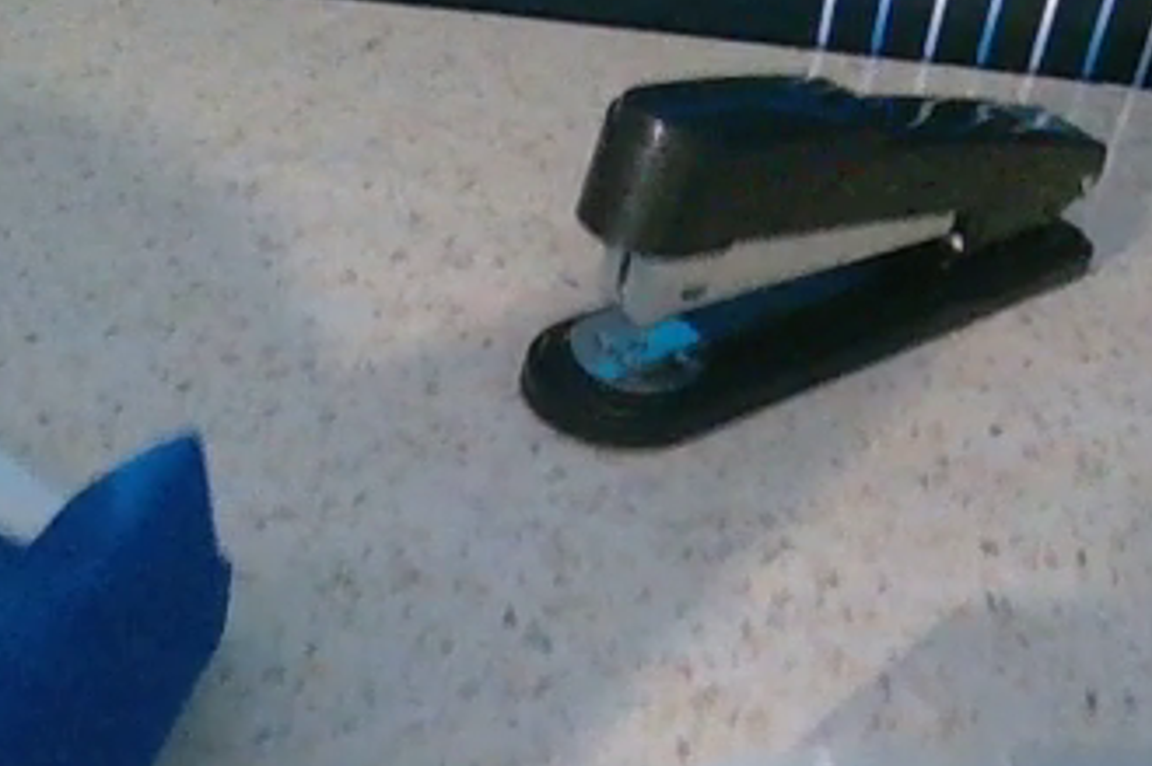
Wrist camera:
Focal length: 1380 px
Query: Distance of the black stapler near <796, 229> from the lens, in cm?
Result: 26.8 centimeters
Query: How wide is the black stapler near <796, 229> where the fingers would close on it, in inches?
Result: 2.4 inches
